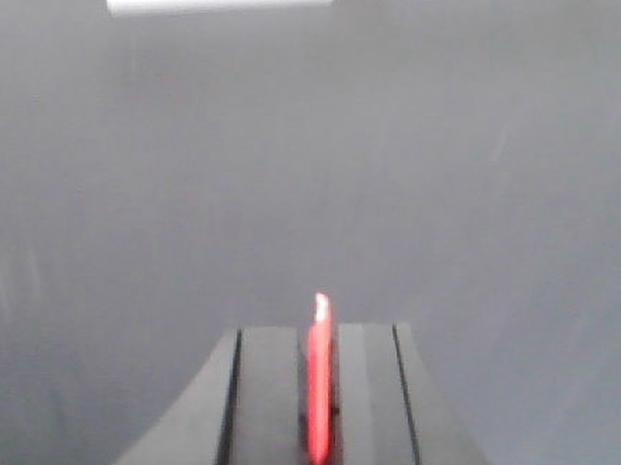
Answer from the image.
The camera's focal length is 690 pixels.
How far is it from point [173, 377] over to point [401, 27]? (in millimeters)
~253 mm

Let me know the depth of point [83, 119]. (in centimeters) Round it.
~33 cm

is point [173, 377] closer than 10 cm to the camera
no

